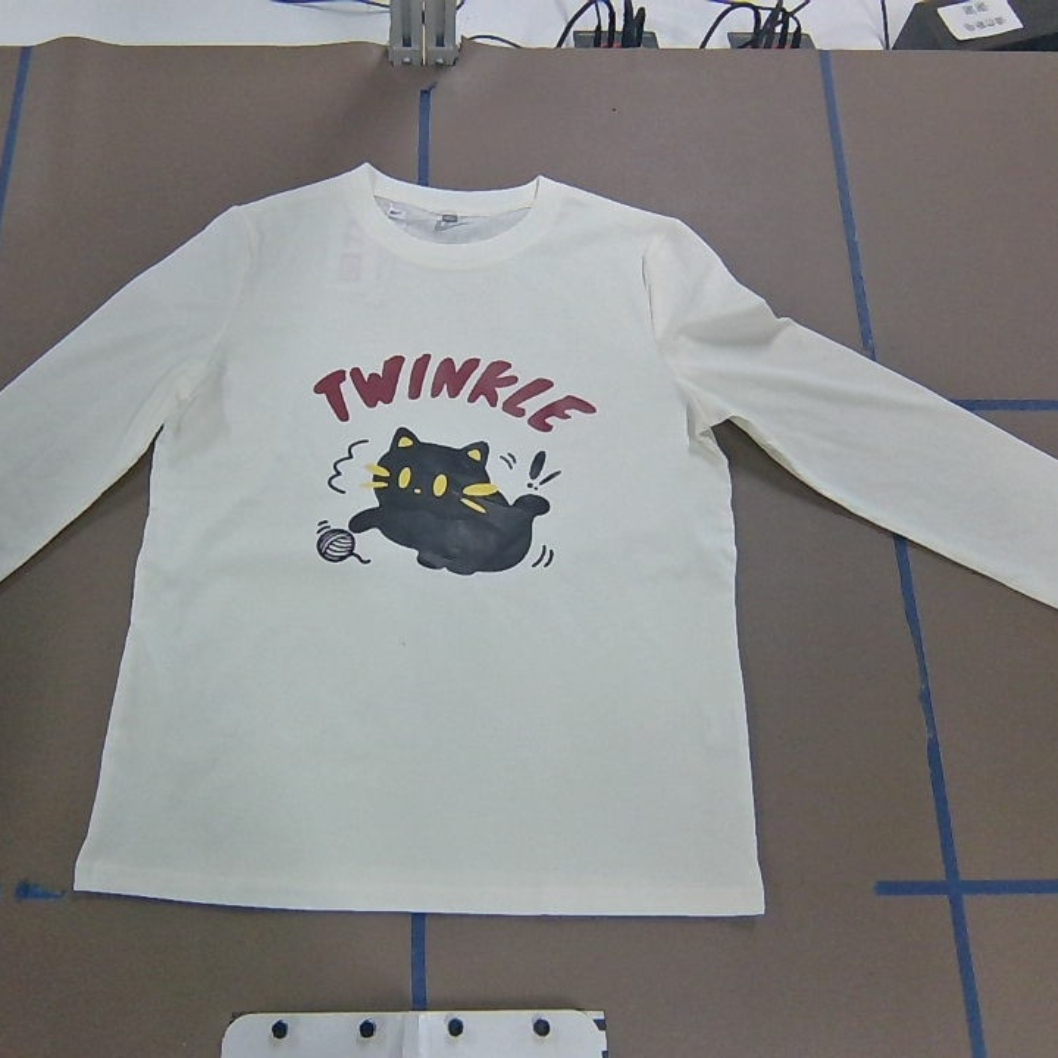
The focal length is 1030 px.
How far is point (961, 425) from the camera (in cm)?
89.8
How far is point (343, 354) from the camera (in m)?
0.915
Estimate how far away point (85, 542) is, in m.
0.854
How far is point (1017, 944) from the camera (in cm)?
75.1
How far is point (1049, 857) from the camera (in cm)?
77.4
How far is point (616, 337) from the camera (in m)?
0.923
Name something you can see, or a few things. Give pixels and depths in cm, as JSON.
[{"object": "aluminium frame post", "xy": [422, 33], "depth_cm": 98.9}]
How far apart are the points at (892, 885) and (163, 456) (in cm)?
66.7
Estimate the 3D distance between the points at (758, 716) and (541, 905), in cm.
22.4
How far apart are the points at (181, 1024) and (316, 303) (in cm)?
59.5
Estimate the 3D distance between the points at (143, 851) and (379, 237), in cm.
56.9
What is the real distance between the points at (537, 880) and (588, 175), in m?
0.644
